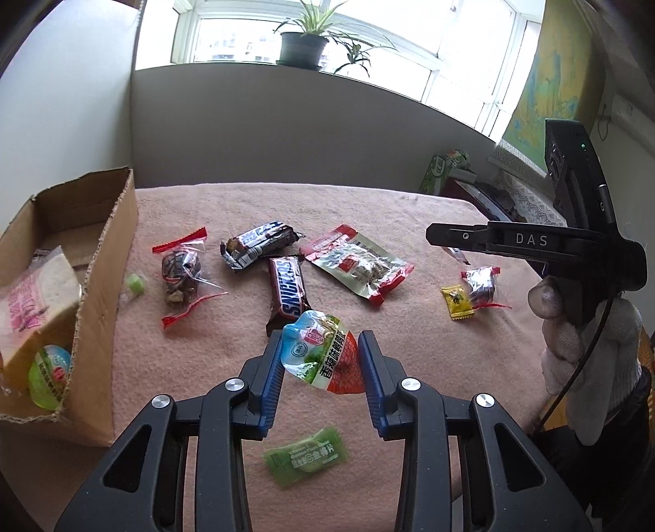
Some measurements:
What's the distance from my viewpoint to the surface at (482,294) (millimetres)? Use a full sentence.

Relative to the camera, the surface at (482,294) sits at a depth of 239 mm.

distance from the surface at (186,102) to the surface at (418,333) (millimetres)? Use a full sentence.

A string stretched from the surface at (186,102) to the surface at (418,333) would measure 766 mm.

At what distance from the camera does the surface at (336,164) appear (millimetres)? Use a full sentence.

The surface at (336,164) is at a depth of 826 mm.

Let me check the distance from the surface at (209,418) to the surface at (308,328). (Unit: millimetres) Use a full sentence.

The straight-line distance between the surface at (209,418) and the surface at (308,328) is 58 mm.

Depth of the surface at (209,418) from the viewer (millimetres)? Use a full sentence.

The distance between the camera and the surface at (209,418) comes out to 59 mm.

